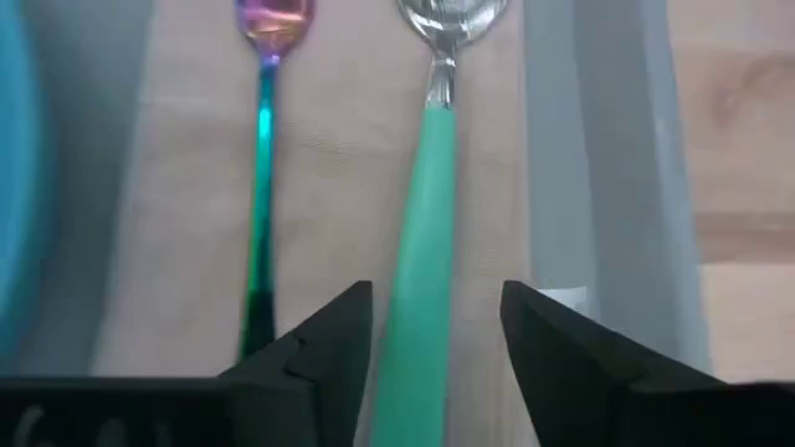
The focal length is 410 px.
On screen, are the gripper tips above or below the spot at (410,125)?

Below.

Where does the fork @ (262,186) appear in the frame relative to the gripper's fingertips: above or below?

Above.

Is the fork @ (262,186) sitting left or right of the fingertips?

Left.

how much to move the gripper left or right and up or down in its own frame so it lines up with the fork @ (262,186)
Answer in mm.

52 millimeters to the left, 24 millimeters up.

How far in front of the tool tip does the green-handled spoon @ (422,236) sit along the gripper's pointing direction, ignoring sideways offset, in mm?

8 millimeters.

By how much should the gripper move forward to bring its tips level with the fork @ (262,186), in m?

0.023 meters.

